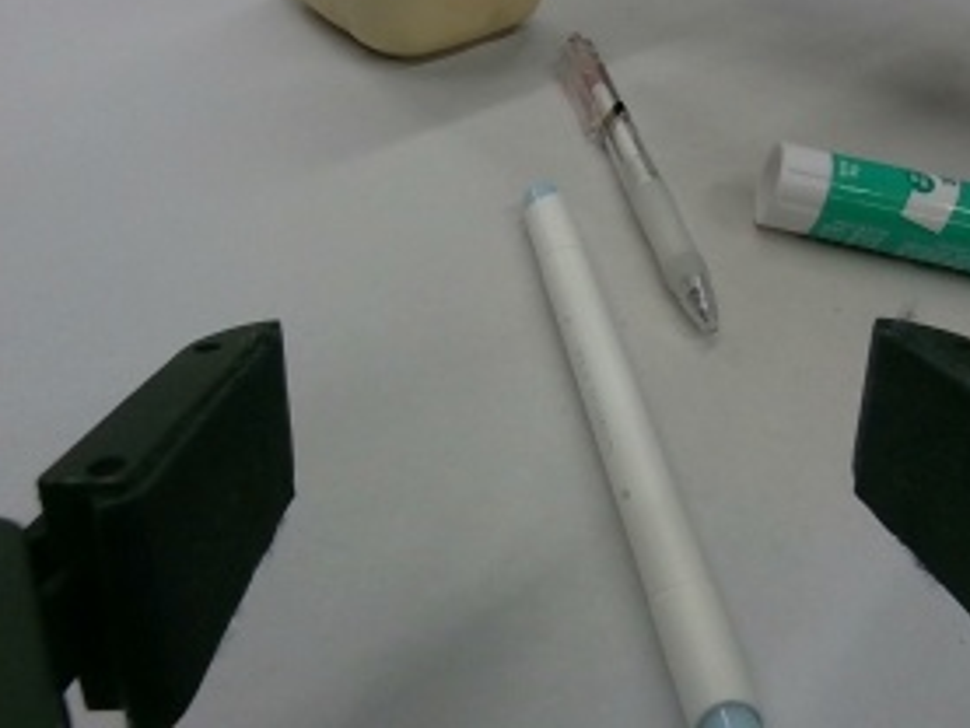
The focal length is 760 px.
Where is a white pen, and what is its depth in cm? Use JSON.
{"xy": [702, 652], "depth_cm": 13.0}
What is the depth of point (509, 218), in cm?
21.8
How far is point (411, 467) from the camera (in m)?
0.157
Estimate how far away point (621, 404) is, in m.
0.167
